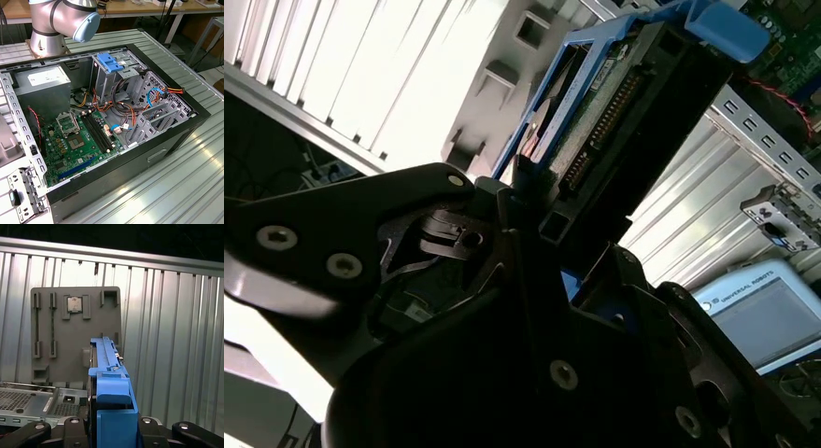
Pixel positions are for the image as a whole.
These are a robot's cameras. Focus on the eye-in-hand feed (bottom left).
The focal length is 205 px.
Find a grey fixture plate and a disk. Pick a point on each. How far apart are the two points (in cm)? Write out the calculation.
Grey fixture plate: at (76, 323), depth ≈ 47.2 cm
Disk: at (111, 378), depth ≈ 11.4 cm
Offset across the image ≈ 6.1 cm
Depth offset = 47.2 - 11.4 = 35.8 cm
Distance = sqrt(offset across the image^2 + depth offset^2) = sqrt(6.1^2 + 35.8^2) = 36.3 cm
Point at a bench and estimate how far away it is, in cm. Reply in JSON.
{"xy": [177, 329], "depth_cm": 49.4}
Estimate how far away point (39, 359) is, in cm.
46.2
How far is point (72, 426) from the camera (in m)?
0.10
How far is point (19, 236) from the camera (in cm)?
131.8
